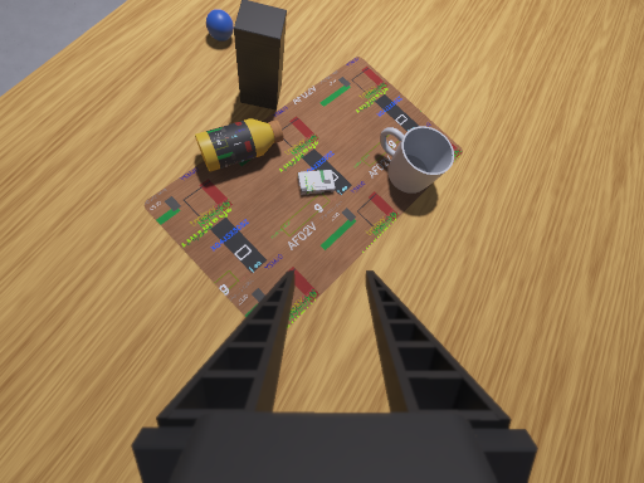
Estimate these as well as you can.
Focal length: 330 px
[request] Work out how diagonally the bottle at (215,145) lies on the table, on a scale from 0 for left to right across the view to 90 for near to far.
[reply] 26 degrees
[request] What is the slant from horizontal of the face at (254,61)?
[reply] 90 degrees
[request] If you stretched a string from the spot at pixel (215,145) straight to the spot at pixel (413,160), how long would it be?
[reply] 30 cm
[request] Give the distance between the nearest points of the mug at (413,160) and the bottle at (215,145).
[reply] 15 cm
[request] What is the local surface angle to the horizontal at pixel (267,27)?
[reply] 0 degrees
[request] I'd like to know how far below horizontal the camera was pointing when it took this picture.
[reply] 70 degrees
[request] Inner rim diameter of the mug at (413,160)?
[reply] 7 cm
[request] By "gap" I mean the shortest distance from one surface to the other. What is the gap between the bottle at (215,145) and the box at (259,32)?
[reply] 4 cm
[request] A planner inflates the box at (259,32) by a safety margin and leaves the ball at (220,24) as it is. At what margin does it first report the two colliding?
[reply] 7 cm
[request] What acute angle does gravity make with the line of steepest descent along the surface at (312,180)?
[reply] 90 degrees
